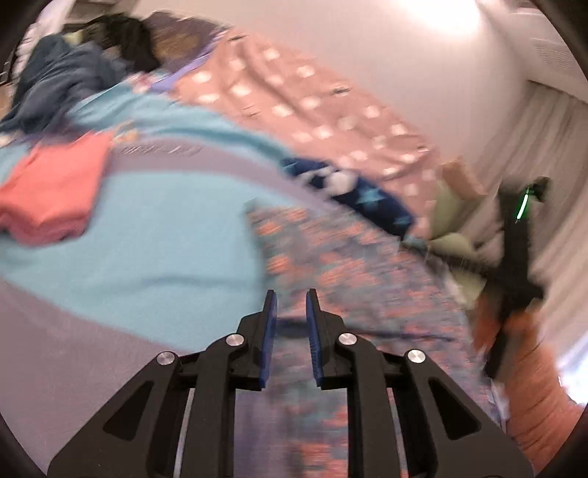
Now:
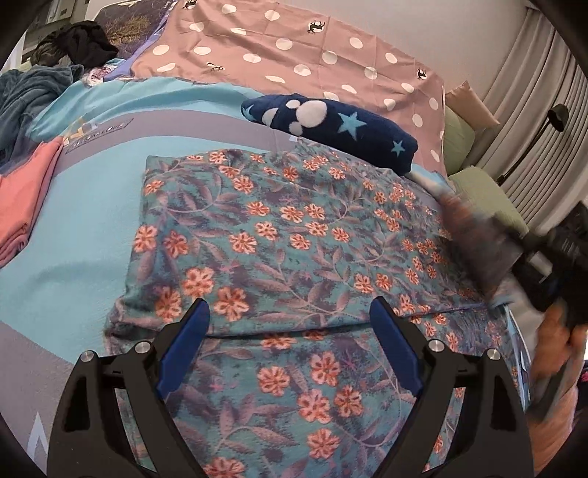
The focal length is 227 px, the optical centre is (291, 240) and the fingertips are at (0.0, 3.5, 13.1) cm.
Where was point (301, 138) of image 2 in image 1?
[341, 206]
